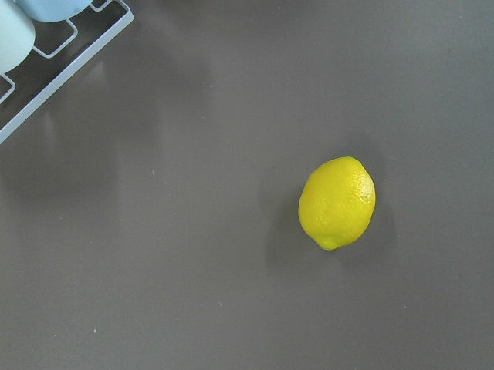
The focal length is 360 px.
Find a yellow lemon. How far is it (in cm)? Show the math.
Pixel: (336, 203)
Edges: (307, 233), (367, 173)
Size in the image = √((367 - 307)² + (233 - 173)²) = 85 px
Physical size ≈ 7.7 cm
Depth = focal length · physical size / size in the image = 360 · 7.7 / 85 = 32.6 cm
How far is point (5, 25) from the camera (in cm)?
27.7
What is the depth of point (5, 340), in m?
0.348
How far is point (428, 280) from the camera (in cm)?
36.0
